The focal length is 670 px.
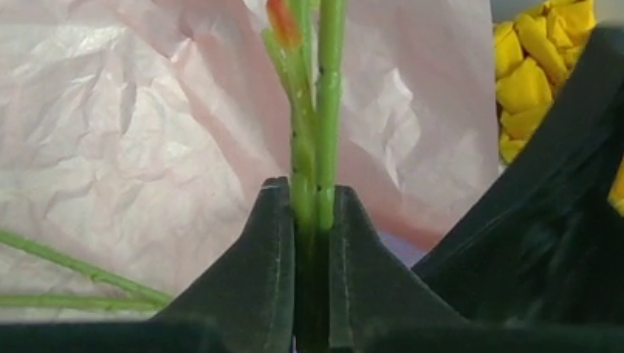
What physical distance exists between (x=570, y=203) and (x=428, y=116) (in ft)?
0.666

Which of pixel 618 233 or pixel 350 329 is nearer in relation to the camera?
pixel 350 329

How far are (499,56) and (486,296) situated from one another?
0.529m

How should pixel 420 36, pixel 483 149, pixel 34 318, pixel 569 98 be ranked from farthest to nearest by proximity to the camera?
pixel 483 149 > pixel 420 36 > pixel 34 318 > pixel 569 98

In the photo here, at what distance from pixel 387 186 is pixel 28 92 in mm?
202

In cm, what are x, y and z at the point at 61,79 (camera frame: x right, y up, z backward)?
(-12.4, 4.8, -32.8)

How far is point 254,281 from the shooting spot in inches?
3.57

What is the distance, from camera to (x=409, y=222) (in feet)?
1.340

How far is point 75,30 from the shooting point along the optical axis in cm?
33.9

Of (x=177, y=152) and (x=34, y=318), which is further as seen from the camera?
(x=177, y=152)

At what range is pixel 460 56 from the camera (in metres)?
0.349

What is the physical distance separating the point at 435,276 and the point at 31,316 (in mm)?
191

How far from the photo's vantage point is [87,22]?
344 mm

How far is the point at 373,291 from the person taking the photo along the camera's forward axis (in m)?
0.086

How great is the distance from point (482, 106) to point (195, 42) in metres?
0.165

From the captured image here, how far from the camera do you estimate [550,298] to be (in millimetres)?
195

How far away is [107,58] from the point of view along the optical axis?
13.53 inches

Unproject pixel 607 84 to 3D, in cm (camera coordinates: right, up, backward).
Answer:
(7.7, 2.4, -16.9)

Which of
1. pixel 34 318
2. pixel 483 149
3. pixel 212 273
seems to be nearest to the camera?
pixel 212 273

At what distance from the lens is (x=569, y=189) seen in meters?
0.176

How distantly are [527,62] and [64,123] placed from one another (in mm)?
498

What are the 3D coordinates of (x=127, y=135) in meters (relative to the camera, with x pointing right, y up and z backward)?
(-0.094, 0.022, -0.344)

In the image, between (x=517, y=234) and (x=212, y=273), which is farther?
(x=517, y=234)
